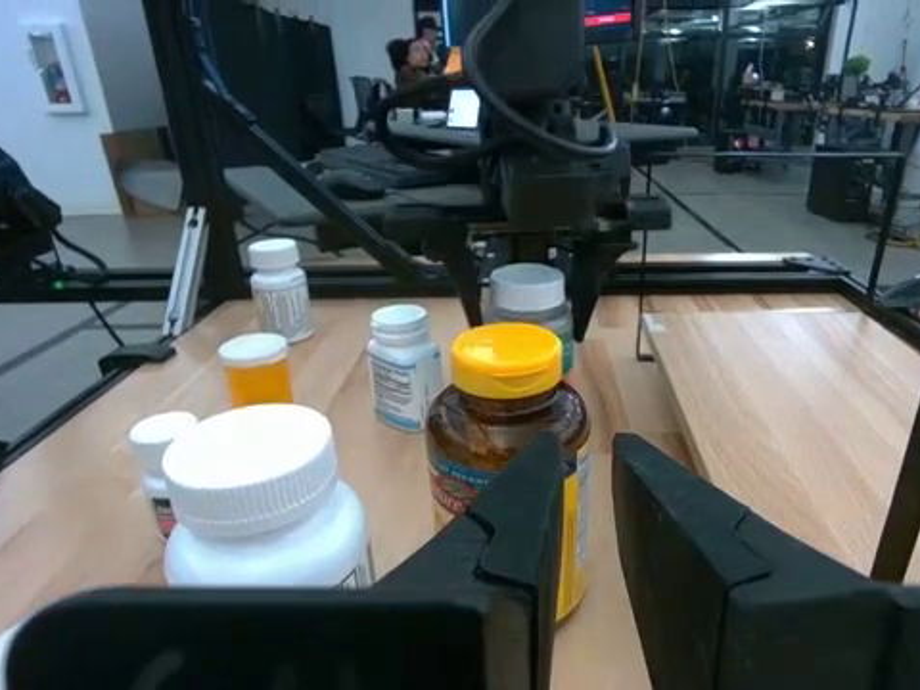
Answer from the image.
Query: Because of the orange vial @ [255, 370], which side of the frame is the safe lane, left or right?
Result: right
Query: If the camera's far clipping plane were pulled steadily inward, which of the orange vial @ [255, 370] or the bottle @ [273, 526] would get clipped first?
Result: the orange vial
